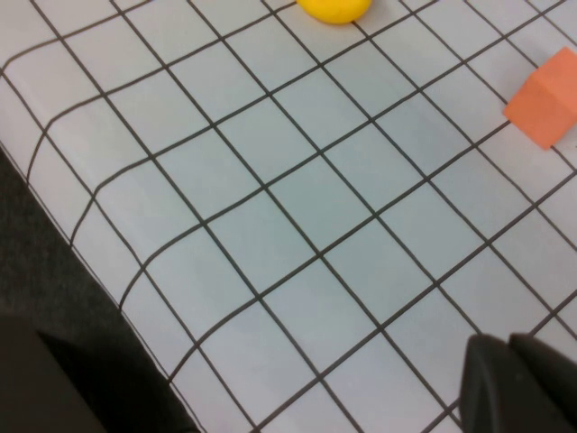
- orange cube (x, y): column 545, row 95
